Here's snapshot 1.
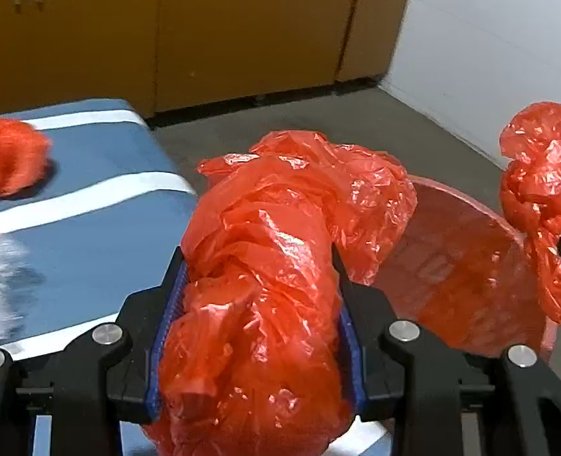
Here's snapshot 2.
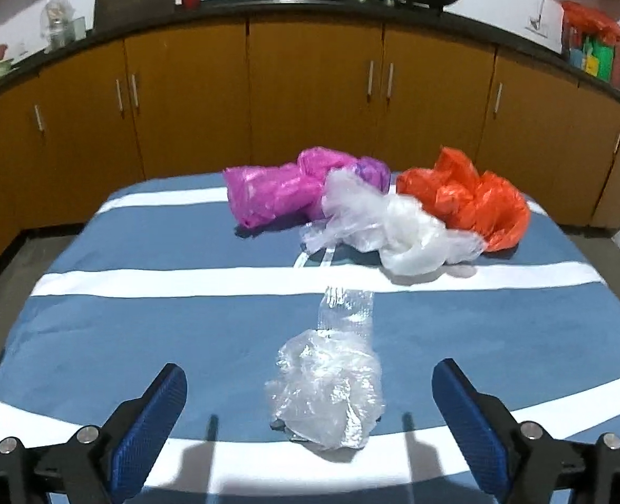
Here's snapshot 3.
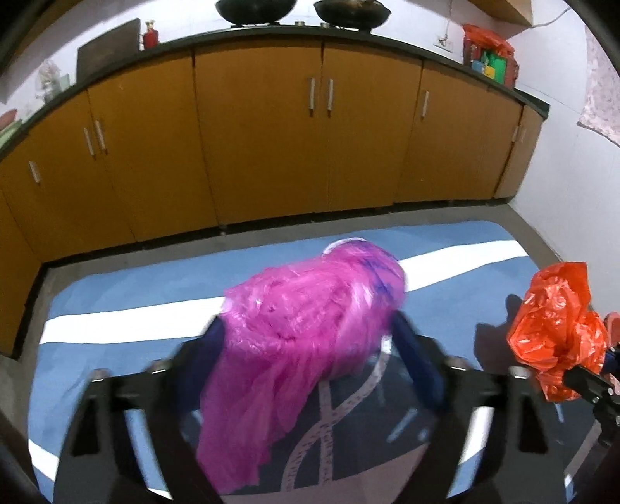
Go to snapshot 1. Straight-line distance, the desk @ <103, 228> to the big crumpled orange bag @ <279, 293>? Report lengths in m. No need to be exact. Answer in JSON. {"estimate_m": 0.25}
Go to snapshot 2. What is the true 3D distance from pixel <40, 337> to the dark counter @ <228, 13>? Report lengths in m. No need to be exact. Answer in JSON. {"estimate_m": 0.89}
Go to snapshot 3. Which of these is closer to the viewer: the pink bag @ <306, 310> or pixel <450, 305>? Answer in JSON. {"estimate": "pink bag @ <306, 310>"}
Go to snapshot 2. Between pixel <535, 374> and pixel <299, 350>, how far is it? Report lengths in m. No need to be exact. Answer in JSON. {"estimate_m": 0.16}
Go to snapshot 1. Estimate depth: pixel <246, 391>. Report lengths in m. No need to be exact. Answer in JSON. {"estimate_m": 0.08}
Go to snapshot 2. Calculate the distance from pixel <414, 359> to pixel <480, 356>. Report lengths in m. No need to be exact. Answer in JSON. {"estimate_m": 0.05}
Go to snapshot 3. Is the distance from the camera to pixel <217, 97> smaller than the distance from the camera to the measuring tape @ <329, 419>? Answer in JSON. {"estimate": false}
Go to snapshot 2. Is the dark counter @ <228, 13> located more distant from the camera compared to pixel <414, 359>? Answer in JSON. {"estimate": true}
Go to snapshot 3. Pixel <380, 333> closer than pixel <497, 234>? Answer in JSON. {"estimate": true}
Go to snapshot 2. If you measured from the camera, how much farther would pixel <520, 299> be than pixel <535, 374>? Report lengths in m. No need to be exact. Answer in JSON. {"estimate_m": 0.05}
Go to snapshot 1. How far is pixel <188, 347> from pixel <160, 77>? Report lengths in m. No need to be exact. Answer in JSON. {"estimate_m": 1.21}
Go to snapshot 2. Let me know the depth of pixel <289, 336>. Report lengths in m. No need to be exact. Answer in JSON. {"estimate_m": 0.19}
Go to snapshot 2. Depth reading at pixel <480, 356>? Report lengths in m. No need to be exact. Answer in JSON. {"estimate_m": 0.18}
